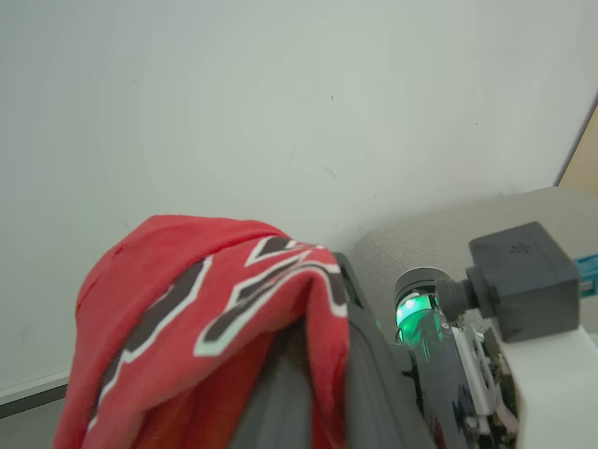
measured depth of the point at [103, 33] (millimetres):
431
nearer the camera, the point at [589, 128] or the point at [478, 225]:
point at [478, 225]
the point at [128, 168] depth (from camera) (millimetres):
518
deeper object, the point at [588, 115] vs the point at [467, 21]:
point at [588, 115]
